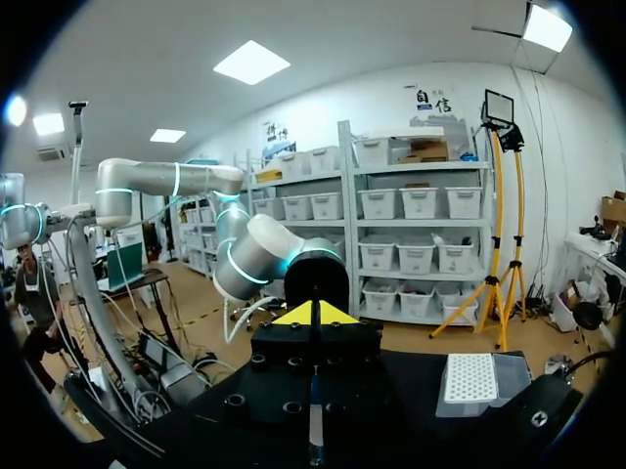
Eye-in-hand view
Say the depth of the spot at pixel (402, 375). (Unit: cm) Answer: 33.7 centimetres.
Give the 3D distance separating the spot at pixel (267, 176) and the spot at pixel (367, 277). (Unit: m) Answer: 1.461 metres.
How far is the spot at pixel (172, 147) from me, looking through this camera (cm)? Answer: 344.9 centimetres.
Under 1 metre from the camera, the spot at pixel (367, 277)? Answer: No.
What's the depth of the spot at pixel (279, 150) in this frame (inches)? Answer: 101.3 inches.
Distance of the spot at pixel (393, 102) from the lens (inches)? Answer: 68.9 inches.
